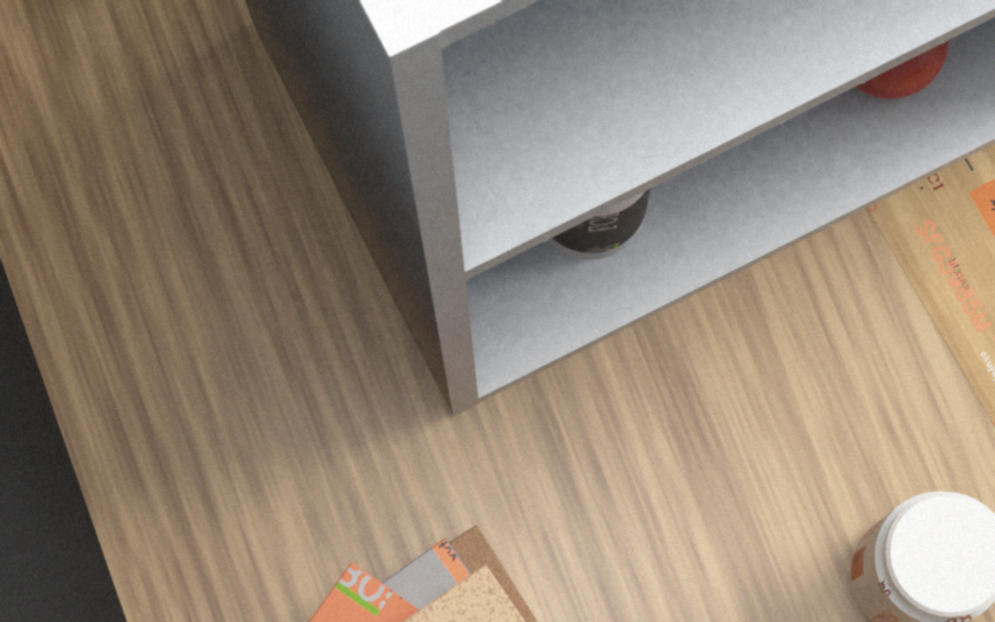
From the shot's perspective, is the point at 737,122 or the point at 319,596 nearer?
the point at 737,122

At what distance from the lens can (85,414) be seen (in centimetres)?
122.7

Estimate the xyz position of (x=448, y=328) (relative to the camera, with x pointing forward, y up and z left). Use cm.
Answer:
(100.6, -0.8, 2.1)

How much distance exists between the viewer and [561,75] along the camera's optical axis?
93.9 centimetres

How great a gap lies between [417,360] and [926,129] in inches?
11.72

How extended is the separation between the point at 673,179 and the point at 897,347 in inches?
5.81

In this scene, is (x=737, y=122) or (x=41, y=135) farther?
(x=41, y=135)

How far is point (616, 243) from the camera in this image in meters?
1.20

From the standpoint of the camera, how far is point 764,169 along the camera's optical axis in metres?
1.24

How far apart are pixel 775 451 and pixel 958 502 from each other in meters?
0.14

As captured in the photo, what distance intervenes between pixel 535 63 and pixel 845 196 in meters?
0.34

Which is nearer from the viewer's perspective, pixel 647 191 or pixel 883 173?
pixel 647 191

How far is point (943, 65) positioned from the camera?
4.086 feet

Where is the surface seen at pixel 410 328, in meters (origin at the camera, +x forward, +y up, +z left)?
(1.216, -0.009, 0.046)

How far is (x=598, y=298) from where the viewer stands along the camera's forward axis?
48.07 inches

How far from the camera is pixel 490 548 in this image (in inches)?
46.11

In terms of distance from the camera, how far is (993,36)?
49.16 inches
